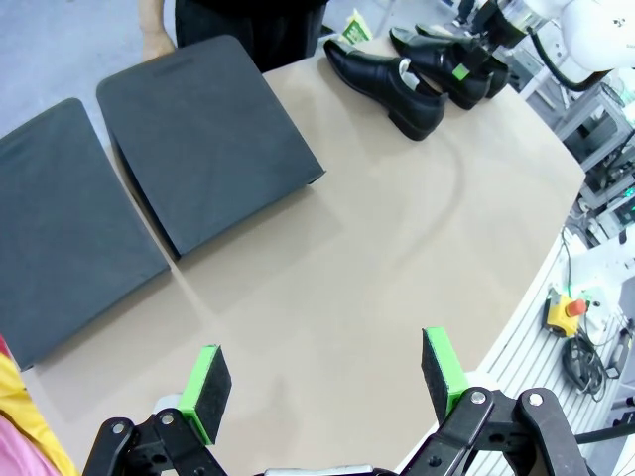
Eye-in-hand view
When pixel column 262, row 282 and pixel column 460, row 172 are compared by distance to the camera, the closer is pixel column 262, row 282.
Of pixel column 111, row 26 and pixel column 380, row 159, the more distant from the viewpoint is pixel column 111, row 26.
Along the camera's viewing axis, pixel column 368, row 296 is 47.9 centimetres out.
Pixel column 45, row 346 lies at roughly 28.5 centimetres from the camera.
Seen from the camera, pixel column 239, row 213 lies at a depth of 40.7 centimetres.
